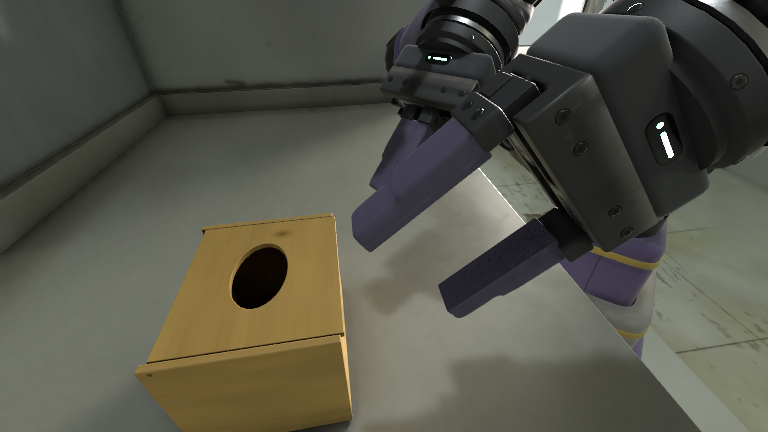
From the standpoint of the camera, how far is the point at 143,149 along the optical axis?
597mm

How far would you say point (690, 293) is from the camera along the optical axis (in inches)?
53.93

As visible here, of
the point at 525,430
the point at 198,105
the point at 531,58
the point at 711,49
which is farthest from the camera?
the point at 198,105

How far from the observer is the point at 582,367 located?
0.820 feet

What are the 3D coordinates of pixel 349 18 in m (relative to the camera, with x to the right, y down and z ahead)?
(-0.075, -0.428, 0.708)

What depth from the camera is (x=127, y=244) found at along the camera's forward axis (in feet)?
1.24

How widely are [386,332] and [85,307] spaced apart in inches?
11.05

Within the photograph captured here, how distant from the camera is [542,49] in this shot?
4.14 inches

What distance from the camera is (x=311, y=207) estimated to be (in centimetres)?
43.4

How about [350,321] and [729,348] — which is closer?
[350,321]

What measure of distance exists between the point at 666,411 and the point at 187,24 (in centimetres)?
91.5

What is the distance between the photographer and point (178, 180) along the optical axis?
1.639 ft

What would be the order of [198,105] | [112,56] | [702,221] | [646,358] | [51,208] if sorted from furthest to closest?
1. [702,221]
2. [646,358]
3. [198,105]
4. [112,56]
5. [51,208]

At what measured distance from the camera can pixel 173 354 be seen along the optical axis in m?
0.17

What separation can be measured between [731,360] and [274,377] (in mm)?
1630

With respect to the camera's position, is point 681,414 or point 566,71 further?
point 681,414

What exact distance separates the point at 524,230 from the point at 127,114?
74.6cm

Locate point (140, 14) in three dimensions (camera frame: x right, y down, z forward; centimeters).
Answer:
(-48.6, -40.2, 65.1)

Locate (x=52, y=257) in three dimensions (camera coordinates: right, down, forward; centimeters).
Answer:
(-36.6, 4.6, 36.0)

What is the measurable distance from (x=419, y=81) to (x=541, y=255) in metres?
0.14

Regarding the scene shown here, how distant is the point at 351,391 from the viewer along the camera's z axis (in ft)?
0.78

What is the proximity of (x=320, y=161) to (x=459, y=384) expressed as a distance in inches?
16.06

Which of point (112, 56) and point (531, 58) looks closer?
point (531, 58)
